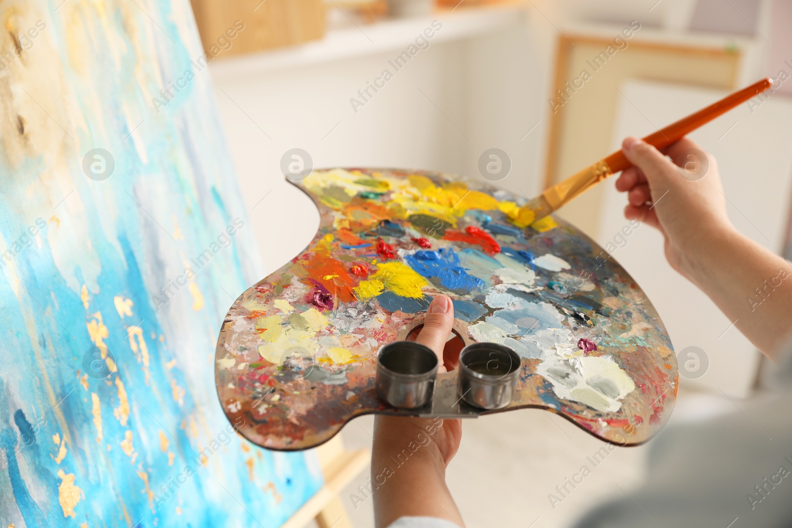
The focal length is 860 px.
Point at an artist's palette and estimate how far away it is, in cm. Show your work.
Pixel: (393, 289)
Edge pixels: (231, 308), (659, 317)
Size in the image = sqrt((659 - 231)^2 + (317 - 308)^2) = 428 px
Real size ≈ 33.2 cm
Depth = focal length * real size / size in the image = 860 * 33.2 / 428 = 66.7 cm
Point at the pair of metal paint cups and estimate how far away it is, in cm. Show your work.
Pixel: (422, 374)
Edge pixels: (378, 374), (517, 374)
Size in the image = 517 - 378 = 139 px
Real size ≈ 9.3 cm
Depth = focal length * real size / size in the image = 860 * 9.3 / 139 = 57.5 cm
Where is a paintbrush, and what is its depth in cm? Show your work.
Pixel: (621, 162)
Edge pixels: (523, 209), (770, 80)
Size in the image = sqrt((770 - 523)^2 + (209 - 80)^2) = 279 px
Real size ≈ 25.8 cm
Depth = focal length * real size / size in the image = 860 * 25.8 / 279 = 79.5 cm
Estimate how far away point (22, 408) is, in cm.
64.5
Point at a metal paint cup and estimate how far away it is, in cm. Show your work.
Pixel: (406, 373)
Edge pixels: (406, 341), (407, 408)
Size in the image = sqrt((407 - 406)^2 + (408 - 341)^2) = 67 px
Real size ≈ 4.4 cm
Depth = focal length * real size / size in the image = 860 * 4.4 / 67 = 56.5 cm
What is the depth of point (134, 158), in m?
0.745
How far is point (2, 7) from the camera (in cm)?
64.0
